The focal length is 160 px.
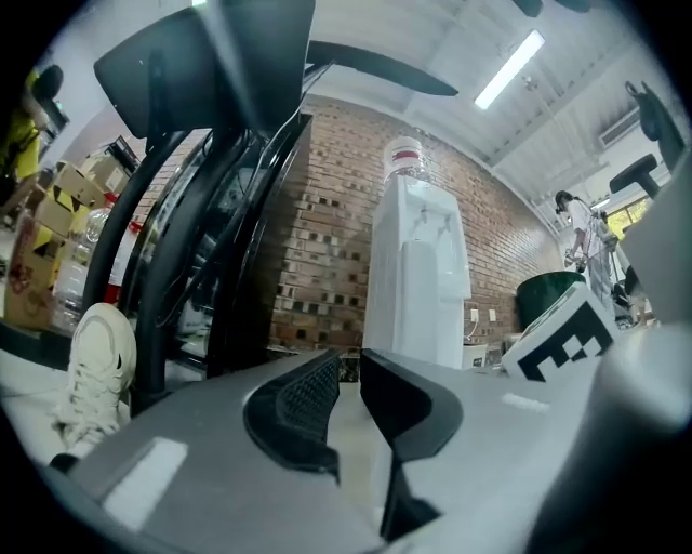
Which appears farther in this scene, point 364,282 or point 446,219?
point 364,282

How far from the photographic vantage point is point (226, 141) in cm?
20.7

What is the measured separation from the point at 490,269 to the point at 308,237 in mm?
1429

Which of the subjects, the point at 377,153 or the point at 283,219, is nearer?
the point at 283,219

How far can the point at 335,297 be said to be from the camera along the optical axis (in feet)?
2.486

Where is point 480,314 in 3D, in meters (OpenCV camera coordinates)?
(0.958, 0.287, 0.967)

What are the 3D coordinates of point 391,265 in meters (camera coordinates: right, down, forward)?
(0.134, -0.027, 0.481)

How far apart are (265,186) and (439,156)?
71.36 inches

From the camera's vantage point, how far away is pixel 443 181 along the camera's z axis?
4.003 feet

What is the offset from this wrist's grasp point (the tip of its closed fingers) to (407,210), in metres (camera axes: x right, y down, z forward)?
(0.196, -0.272, 0.408)

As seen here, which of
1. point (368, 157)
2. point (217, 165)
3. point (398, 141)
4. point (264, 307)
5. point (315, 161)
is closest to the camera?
point (217, 165)

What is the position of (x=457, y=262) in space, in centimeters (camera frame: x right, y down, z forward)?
(38.8, -4.3, 50.9)

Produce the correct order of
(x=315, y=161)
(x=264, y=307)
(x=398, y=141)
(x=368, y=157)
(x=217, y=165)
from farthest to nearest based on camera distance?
(x=368, y=157) > (x=315, y=161) > (x=398, y=141) > (x=264, y=307) > (x=217, y=165)

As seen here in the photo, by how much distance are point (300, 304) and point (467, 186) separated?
1.879m

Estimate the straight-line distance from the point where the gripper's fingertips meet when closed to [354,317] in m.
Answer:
0.662

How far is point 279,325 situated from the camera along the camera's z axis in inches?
26.18

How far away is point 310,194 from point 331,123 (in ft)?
2.724

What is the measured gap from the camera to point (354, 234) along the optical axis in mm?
860

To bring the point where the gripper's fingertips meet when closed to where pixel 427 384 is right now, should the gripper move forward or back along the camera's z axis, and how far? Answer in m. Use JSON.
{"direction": "back", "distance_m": 0.049}

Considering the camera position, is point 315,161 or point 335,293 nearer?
point 335,293

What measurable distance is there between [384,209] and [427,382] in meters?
0.660

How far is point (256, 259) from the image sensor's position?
0.371m

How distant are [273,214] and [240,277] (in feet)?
0.703

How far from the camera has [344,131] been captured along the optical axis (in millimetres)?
1074

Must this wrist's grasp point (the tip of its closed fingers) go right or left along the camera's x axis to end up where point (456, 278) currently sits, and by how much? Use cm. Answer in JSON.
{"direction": "right", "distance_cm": 32.4}

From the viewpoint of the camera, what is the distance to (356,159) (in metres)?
1.012

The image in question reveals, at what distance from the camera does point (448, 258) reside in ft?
1.705
